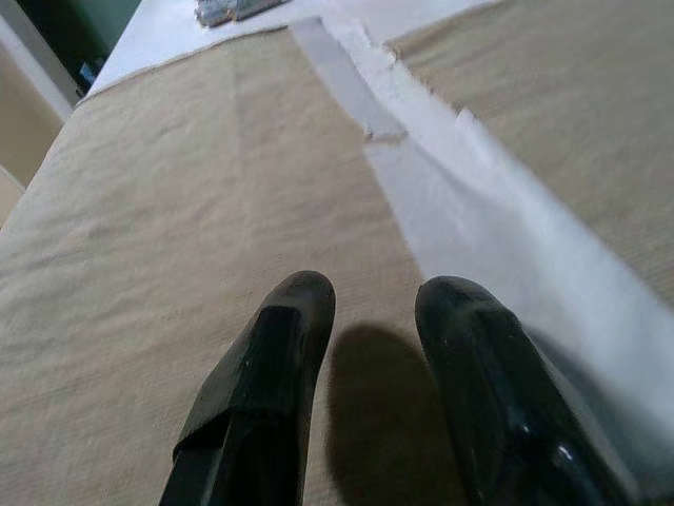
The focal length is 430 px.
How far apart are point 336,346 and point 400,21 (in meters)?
0.23

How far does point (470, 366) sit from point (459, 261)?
0.05 meters

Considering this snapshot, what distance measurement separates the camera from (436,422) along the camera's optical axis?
0.09 meters

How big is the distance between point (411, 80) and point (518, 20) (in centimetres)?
7.1

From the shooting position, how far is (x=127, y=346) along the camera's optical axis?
12.6 cm

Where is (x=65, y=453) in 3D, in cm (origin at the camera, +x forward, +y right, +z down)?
(10.5, -6.9, 5.1)

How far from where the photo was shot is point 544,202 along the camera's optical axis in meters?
0.13

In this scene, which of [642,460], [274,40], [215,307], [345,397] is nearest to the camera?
[642,460]

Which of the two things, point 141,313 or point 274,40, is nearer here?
point 141,313

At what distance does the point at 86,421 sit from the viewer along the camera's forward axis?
0.11m

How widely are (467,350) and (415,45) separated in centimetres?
20.7

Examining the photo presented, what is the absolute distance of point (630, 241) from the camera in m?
0.11

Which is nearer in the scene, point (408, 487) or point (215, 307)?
point (408, 487)

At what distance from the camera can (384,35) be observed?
25.7 centimetres

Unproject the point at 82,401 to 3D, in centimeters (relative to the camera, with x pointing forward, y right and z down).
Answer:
(11.6, -7.1, 4.2)

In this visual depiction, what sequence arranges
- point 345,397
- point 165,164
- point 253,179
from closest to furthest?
point 345,397, point 253,179, point 165,164

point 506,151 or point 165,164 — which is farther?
point 165,164

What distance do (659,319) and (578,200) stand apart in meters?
0.04

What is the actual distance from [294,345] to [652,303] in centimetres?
8.4

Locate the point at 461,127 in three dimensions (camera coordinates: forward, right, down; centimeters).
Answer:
(16.7, 4.8, -4.9)

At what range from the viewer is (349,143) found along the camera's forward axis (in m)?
0.18

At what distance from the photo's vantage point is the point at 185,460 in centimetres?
6.1

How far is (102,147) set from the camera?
24.2cm
